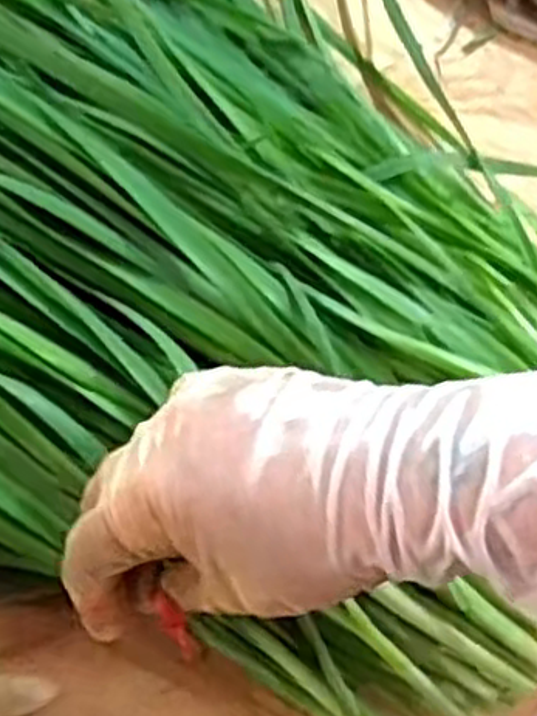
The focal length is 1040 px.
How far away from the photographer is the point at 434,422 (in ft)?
0.844

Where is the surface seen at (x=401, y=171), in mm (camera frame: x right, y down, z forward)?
(57, -78, 453)

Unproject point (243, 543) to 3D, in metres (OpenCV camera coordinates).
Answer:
(-0.006, 0.048, 0.265)

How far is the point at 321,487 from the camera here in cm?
25.8

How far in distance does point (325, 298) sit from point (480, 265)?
86 mm

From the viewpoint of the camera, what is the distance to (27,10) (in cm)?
50.7

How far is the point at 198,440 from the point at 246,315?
0.096 meters

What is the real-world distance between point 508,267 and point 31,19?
0.246 m

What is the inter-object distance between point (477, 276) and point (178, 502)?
0.636ft

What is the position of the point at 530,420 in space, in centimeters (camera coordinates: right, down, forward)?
(6.4, 1.5, 25.0)

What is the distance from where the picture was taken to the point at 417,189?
447 millimetres

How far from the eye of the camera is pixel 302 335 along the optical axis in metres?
0.353

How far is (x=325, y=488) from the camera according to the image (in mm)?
257

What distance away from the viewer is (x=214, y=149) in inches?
16.87

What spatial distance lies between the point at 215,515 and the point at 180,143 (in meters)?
0.209

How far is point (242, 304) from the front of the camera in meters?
0.364

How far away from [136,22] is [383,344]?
9.78 inches

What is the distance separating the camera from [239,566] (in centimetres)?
27.1
